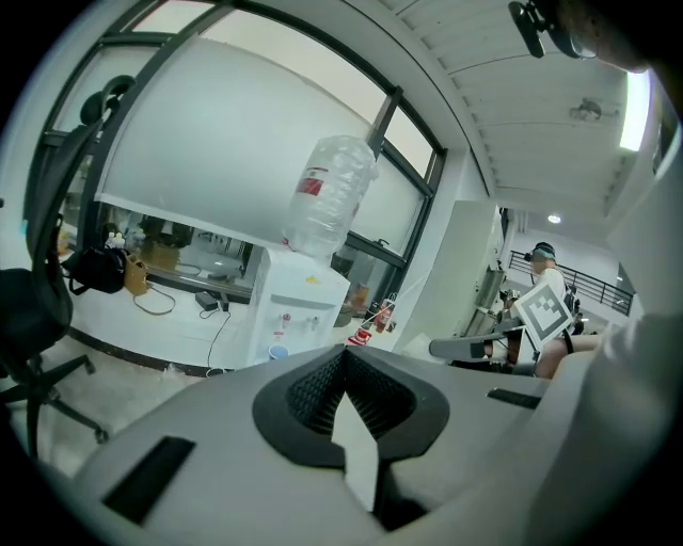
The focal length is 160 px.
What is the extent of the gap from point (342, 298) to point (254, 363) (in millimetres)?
411

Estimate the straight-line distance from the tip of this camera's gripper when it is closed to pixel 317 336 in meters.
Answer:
0.57

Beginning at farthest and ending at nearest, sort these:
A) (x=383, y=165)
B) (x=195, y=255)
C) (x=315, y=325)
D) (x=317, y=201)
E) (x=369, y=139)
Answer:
(x=383, y=165)
(x=369, y=139)
(x=195, y=255)
(x=315, y=325)
(x=317, y=201)

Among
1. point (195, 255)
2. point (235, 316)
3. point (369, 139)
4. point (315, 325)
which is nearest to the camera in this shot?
point (315, 325)

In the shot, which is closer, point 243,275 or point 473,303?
point 243,275

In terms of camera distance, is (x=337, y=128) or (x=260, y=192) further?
(x=337, y=128)

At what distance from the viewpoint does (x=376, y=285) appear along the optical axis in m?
1.78

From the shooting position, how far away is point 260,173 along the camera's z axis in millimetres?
832

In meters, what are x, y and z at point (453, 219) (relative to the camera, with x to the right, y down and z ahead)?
(1.084, -0.519, 1.376)

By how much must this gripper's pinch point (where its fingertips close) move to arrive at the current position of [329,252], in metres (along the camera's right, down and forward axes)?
(-0.059, -0.124, 0.469)

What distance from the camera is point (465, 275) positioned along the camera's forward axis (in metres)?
1.18

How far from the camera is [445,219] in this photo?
144.2 cm

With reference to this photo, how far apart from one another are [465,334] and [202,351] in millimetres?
2372

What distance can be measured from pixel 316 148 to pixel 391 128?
1.23 meters

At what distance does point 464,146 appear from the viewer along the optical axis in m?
1.34

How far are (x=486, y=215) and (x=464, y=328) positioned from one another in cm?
112.0

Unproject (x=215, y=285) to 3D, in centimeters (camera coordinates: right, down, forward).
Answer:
(-85.1, 9.2, 90.5)

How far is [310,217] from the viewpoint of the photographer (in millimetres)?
514

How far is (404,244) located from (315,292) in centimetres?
140.1

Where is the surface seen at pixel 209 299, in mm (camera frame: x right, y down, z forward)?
(-748, 155, 747)

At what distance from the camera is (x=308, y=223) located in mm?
518

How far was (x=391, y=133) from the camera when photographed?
1.20 m

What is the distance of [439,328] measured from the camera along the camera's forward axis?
1.25m

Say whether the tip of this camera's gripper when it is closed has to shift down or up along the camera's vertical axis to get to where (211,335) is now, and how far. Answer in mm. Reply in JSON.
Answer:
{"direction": "down", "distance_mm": 266}

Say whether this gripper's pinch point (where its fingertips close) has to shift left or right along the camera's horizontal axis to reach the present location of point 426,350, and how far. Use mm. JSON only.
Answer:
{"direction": "right", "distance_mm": 119}

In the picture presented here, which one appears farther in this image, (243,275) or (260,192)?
(243,275)

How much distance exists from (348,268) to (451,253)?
97.3 cm
